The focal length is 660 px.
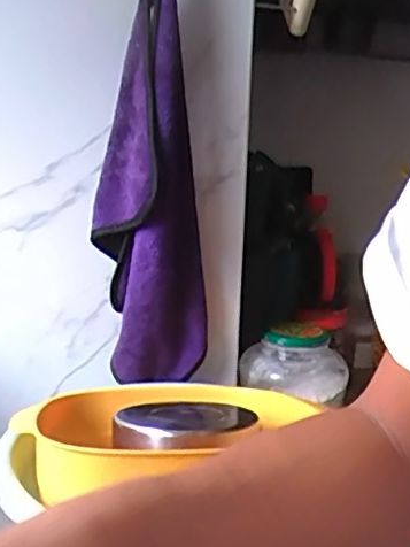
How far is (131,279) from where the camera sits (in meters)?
0.66

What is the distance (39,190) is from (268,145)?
43.9 cm

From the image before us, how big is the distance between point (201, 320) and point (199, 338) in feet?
0.07

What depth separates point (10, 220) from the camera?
2.232 ft

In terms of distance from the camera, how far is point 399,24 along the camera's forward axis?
0.97 meters

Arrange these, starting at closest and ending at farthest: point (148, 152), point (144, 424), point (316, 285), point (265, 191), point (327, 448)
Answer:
point (327, 448), point (144, 424), point (148, 152), point (265, 191), point (316, 285)

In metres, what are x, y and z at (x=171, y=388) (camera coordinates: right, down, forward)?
(-0.035, 0.122, 0.693)

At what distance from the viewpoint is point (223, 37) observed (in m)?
0.71

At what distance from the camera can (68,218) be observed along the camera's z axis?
714 mm

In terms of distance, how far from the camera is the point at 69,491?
0.45 metres

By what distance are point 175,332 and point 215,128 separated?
224 mm

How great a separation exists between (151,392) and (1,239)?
0.23m

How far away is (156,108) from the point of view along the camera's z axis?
640 mm

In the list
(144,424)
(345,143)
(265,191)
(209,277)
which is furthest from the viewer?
(345,143)

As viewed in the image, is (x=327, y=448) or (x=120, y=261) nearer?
(x=327, y=448)

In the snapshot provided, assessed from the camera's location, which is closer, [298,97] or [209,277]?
[209,277]

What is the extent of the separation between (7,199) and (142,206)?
0.486 ft

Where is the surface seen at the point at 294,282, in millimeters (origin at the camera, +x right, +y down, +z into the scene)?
(125, 12, 924)

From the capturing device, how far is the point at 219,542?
25.0 centimetres

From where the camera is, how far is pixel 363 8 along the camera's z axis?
95.9 centimetres

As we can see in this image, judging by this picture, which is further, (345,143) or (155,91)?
(345,143)

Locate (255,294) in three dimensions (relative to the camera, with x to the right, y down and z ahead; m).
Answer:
(0.065, 0.027, 0.853)

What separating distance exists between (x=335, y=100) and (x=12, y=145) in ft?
2.22
